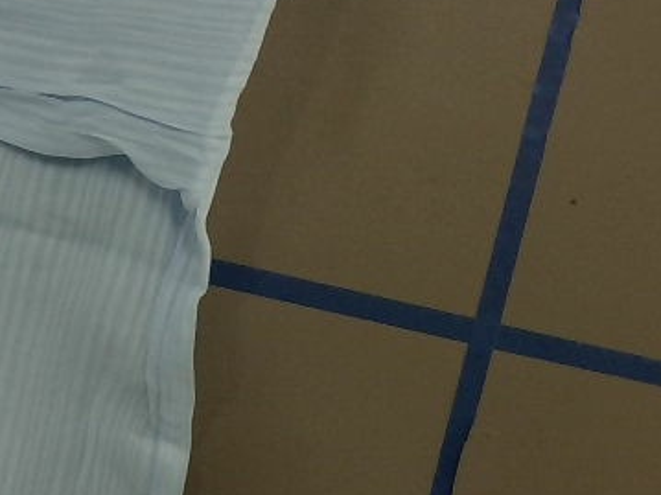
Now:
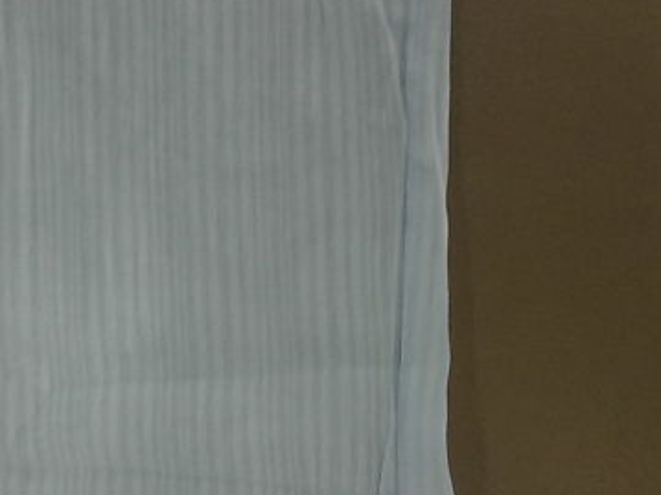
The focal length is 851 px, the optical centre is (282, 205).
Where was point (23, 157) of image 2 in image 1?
out of view
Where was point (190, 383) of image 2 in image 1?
out of view
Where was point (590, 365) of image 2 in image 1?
out of view
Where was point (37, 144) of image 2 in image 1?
out of view
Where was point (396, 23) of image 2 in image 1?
out of view
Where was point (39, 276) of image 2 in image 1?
out of view
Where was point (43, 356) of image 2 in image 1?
out of view
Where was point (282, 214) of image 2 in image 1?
out of view
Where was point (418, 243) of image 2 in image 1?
out of view
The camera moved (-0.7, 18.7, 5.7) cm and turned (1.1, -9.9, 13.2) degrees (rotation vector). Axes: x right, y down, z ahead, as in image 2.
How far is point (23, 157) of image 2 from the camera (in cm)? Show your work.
Same point in image 1: out of view, so can't triangulate
Depth by eye ≈ 26.8 cm
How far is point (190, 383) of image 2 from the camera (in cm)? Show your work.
Same point in image 1: out of view, so can't triangulate
Depth by eye ≈ 26.7 cm
